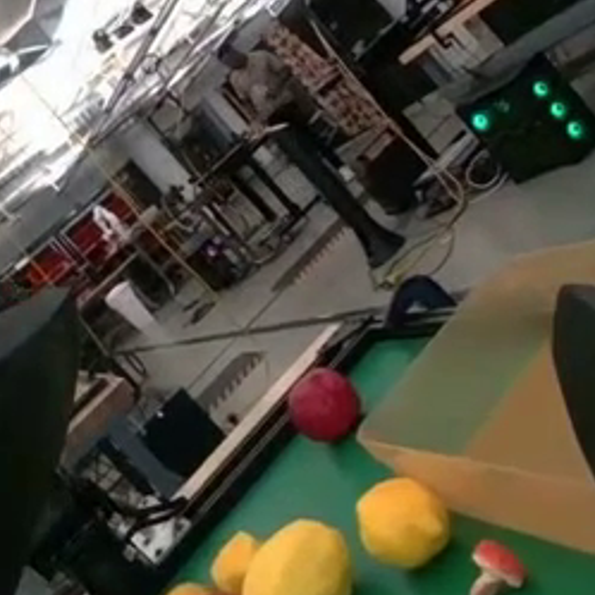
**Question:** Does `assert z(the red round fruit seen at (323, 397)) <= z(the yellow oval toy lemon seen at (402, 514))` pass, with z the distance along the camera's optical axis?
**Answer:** no

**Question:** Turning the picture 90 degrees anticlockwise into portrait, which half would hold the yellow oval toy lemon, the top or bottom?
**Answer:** top

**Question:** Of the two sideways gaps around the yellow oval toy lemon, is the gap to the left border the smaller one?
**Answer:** no

